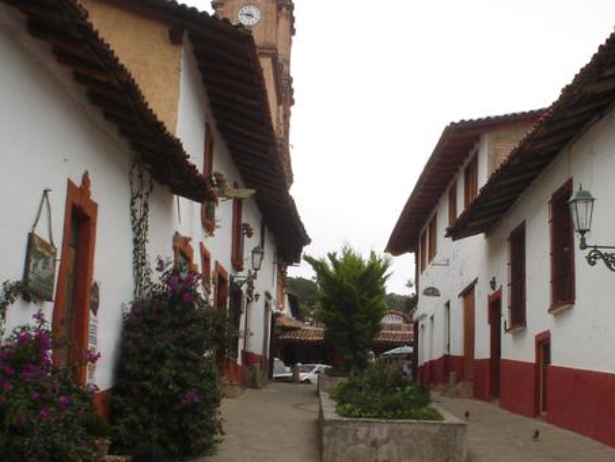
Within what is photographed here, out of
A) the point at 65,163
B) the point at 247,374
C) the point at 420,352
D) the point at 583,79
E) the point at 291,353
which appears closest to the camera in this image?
the point at 65,163

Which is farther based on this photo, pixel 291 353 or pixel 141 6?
pixel 291 353

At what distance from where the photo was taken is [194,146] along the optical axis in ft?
40.7

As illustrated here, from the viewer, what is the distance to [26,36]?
20.7ft

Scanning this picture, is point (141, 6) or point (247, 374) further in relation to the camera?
point (247, 374)

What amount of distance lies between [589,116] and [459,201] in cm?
923

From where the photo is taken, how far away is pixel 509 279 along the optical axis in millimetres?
15344

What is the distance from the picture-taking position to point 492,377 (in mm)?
16620

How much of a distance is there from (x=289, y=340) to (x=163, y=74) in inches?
1003

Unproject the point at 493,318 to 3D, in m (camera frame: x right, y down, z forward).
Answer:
(3.98, 1.87, 16.55)

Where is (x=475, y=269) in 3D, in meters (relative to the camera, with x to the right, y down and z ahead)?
(4.04, 0.93, 18.65)

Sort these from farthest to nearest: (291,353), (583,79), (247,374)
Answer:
(291,353), (247,374), (583,79)

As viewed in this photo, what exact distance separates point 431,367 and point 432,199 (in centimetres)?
532

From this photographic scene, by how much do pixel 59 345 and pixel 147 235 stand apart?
4.37 metres

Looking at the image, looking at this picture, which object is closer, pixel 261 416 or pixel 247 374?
pixel 261 416

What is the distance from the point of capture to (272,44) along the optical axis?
3210cm

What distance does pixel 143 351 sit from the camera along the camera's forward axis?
9.05 meters

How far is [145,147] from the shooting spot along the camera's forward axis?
371 inches

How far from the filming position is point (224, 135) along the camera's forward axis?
49.9 ft

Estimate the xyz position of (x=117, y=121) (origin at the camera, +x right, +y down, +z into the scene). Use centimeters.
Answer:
(-202, -116, 864)

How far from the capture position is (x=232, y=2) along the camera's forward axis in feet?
109

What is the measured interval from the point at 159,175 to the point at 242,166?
682cm

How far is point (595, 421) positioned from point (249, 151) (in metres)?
8.84
